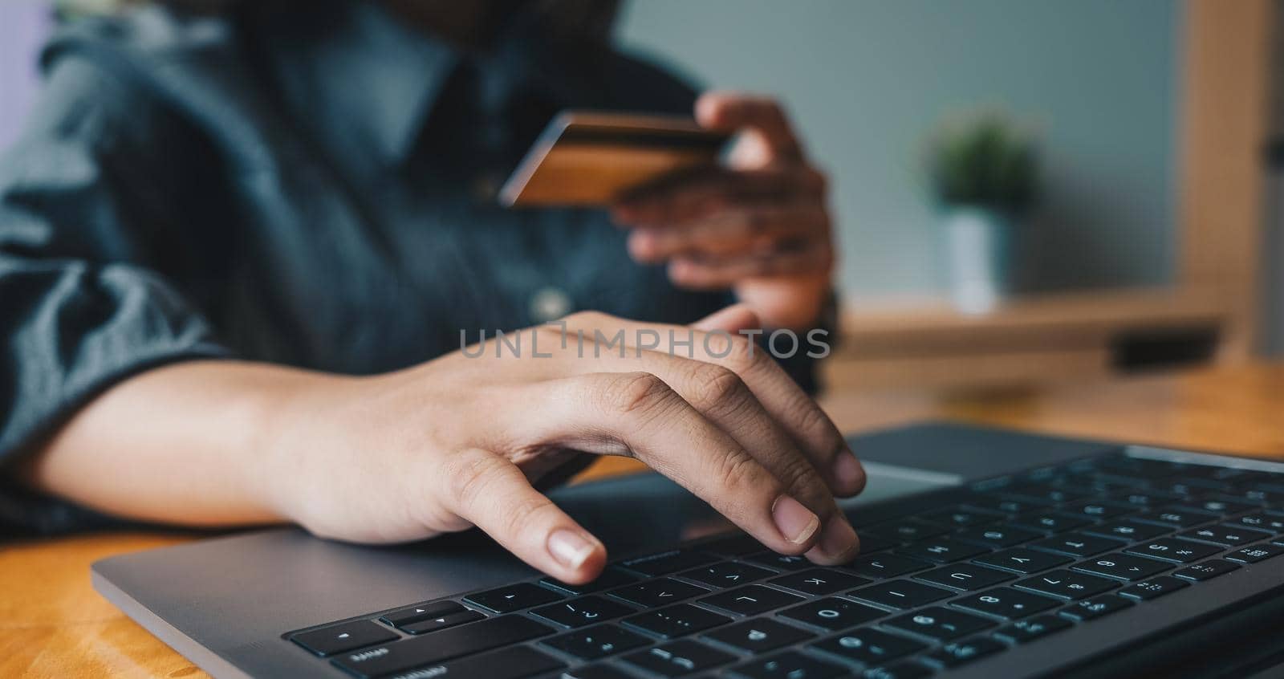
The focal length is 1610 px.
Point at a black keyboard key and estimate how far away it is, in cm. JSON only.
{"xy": [832, 614], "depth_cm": 34.4}
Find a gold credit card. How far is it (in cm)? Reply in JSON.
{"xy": [605, 156], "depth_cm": 54.3}
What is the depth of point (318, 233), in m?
0.626
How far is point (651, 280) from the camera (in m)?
0.699
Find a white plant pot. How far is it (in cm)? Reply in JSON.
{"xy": [977, 258], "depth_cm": 124.9}
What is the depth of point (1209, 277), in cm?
143.7
